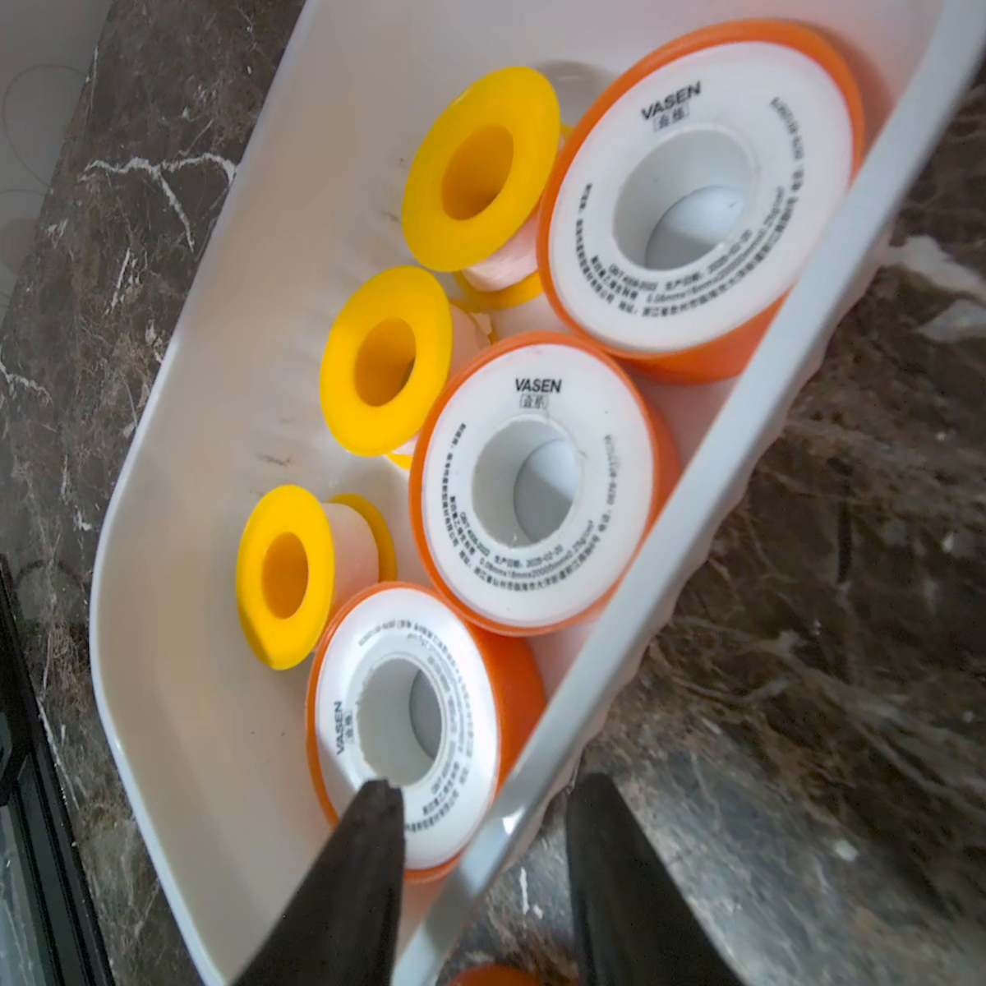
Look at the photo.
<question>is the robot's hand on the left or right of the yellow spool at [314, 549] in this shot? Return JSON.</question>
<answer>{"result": "right"}</answer>
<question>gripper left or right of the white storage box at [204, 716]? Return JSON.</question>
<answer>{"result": "right"}</answer>
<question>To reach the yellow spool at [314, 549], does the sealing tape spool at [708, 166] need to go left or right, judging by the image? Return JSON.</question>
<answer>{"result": "left"}</answer>
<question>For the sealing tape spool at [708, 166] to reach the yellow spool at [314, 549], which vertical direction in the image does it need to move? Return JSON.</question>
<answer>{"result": "down"}</answer>
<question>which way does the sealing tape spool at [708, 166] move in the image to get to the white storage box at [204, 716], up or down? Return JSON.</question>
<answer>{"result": "down"}</answer>
